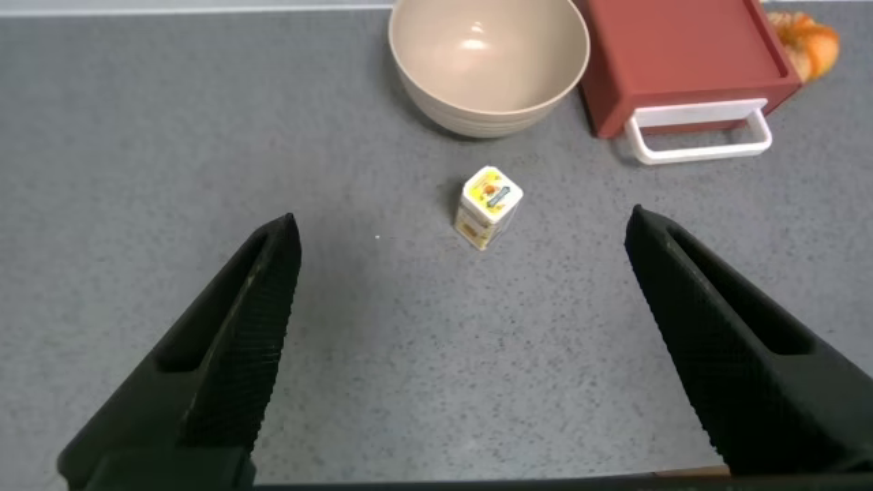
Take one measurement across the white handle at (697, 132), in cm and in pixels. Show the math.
Physical size ≈ 6.1 cm
Endpoints: (695, 104), (700, 160)
Size in the image = √((700 - 695)² + (160 - 104)²) = 56 px
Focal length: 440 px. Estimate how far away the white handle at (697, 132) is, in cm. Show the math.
Distance = focal length × physical size / size in the image = 440 × 6.1 / 56 = 47.9 cm
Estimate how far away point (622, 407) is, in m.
0.402
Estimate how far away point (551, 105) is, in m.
0.408
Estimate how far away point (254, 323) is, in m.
0.088
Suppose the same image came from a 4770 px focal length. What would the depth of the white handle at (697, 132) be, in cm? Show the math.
Distance = focal length × physical size / size in the image = 4770 × 6.1 / 56 = 519.6 cm
